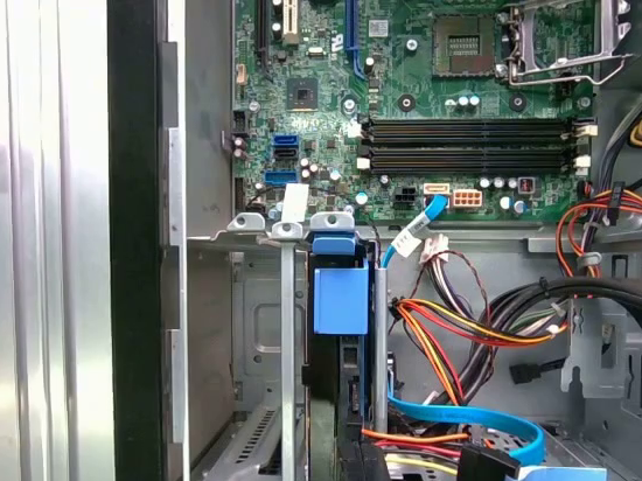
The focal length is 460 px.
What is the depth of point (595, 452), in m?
0.30
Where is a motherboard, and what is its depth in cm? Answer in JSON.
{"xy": [382, 104], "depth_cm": 31.9}
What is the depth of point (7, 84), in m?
0.35
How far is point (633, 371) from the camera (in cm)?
32.3
